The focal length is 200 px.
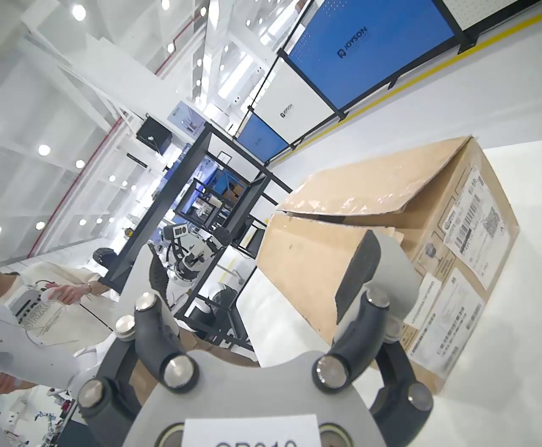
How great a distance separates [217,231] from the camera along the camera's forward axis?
1.847ft

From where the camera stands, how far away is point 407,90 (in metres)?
1.771

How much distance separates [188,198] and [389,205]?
1.769 metres

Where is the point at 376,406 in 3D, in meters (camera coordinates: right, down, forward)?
(0.036, 0.061, 0.068)

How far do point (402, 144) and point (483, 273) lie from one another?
1523 millimetres

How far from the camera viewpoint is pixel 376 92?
2.217 m

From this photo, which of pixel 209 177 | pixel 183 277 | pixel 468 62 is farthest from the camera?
pixel 209 177

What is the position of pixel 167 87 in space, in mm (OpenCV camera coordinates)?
(-1843, -2528, 3588)

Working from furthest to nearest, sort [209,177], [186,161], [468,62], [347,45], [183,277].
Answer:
[209,177] > [347,45] > [468,62] > [186,161] > [183,277]

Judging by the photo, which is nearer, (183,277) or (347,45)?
(183,277)

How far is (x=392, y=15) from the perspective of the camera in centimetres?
147.4

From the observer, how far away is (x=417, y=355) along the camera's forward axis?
19.3cm

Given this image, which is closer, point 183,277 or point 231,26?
point 183,277

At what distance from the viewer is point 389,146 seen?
151.2 centimetres

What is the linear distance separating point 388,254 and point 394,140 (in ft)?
5.915

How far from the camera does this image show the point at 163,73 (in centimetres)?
414.9

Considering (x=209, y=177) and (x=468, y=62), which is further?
(x=209, y=177)

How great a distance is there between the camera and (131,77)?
3393mm

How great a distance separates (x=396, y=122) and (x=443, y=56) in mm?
783

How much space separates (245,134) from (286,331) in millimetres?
3832

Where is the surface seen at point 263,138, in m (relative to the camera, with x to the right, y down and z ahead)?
(-0.104, -1.539, 3.627)

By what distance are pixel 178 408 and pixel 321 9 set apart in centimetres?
260.1

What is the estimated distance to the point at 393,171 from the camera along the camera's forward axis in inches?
8.65
